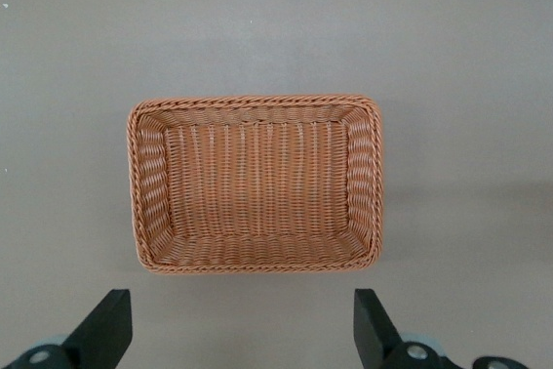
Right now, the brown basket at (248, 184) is 16.1 in from the gripper tips.
